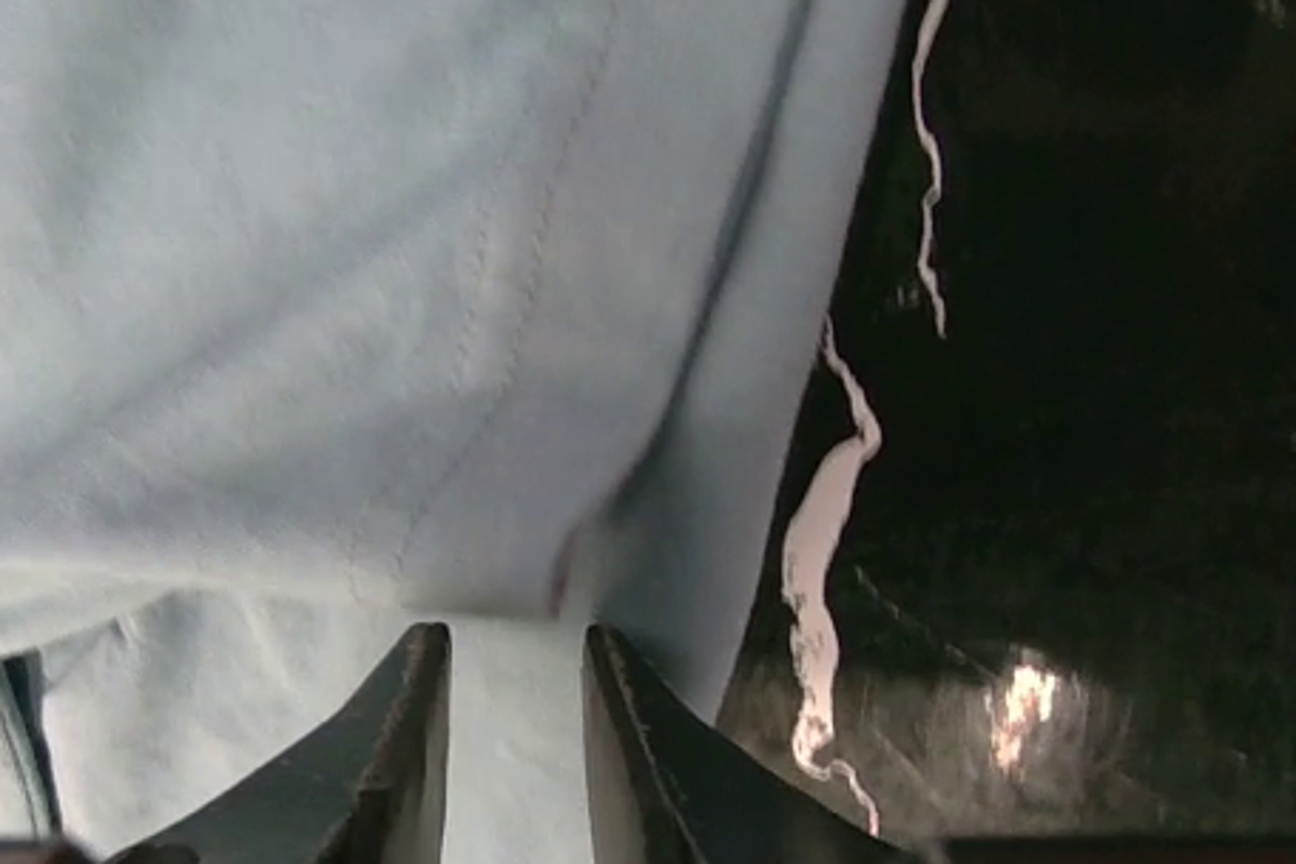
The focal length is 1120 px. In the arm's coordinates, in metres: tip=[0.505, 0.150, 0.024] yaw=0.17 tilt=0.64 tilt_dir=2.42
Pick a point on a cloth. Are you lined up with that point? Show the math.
Cloth: pixel (189, 251)
Spot straight below the gripper: (535, 627)
Gap right in the picture ≈ -0.048 m
Gap up in the picture ≈ 0.050 m
Picture right, in the arm's axes = (cos(yaw), sin(yaw)) = (cos(0.17), sin(0.17)) = (0.986, 0.169)
Picture up, in the arm's axes = (-sin(yaw), cos(yaw)) = (-0.169, 0.986)
Move = gap right * picture right + gap up * picture up = -0.048 * (0.986, 0.169) + 0.050 * (-0.169, 0.986) = (-0.056, 0.041) m
Goal = tip + move = (0.505, 0.150) + (-0.056, 0.041) = (0.449, 0.191) m
Distance to move = sqrt((-0.056)^2 + 0.041^2) = 0.069 m
Lined up (within 0.02 m)? 0.069 >= 0.02, so no
